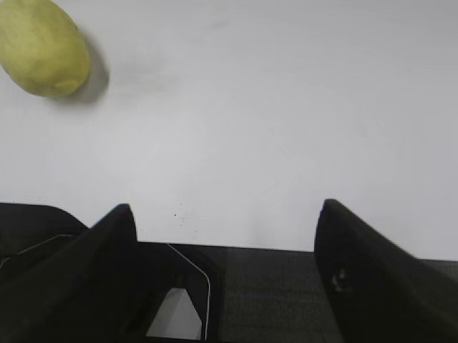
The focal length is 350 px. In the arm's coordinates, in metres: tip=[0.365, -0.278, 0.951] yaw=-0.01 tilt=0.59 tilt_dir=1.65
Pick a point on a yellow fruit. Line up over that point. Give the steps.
Yellow fruit: pixel (43, 46)
Spot straight below the gripper: (236, 222)
Error right in the picture ~ -0.130 m
Error up in the picture ~ 0.123 m
Picture right, in the arm's axes = (cos(yaw), sin(yaw)) = (cos(-0.01), sin(-0.01)) = (1.000, -0.010)
Picture up, in the arm's axes = (-sin(yaw), cos(yaw)) = (0.010, 1.000)
Move = error right * picture right + error up * picture up = -0.130 * (1.000, -0.010) + 0.123 * (0.010, 1.000) = (-0.129, 0.124) m
Goal = tip + move = (0.365, -0.278) + (-0.129, 0.124) = (0.236, -0.154) m
Distance to move = sqrt((-0.129)**2 + 0.124**2) = 0.179 m
Already lined up (within 0.02 m)? 0.179 >= 0.02, so no
